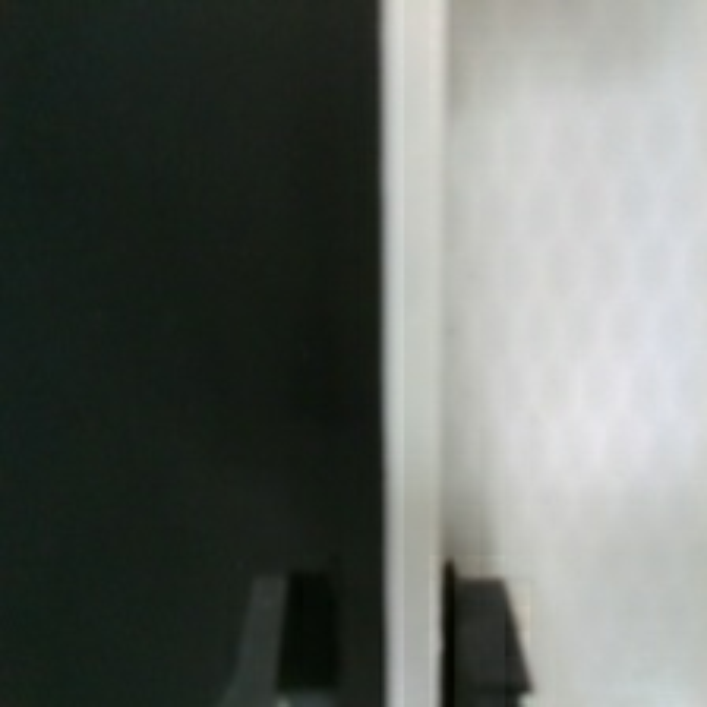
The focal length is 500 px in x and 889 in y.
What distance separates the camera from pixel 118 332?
0.098 metres

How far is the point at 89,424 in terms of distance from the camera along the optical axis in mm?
102

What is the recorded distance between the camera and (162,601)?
10.6 cm

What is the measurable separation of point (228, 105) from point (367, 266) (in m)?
0.029

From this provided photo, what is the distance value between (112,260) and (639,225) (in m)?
0.093

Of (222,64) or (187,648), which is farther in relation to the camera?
(187,648)

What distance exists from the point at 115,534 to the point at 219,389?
1.23 inches

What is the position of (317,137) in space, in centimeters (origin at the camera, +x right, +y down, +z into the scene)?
(-0.7, -2.1, 8.6)

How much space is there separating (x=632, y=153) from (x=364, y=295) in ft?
0.148

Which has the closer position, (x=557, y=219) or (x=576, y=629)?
(x=557, y=219)

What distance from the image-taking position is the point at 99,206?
0.309 feet

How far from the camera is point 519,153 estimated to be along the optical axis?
0.274ft

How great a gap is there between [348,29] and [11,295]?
74 millimetres

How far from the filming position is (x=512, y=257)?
91mm

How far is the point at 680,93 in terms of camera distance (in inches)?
3.01

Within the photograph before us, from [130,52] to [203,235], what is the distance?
2.2 centimetres

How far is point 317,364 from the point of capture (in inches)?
3.65

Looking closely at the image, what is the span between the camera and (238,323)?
0.308 feet

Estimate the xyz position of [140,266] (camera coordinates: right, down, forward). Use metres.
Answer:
(-0.041, -0.009, 0.095)

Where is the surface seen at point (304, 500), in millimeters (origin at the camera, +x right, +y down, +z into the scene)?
(-11, 17, 97)
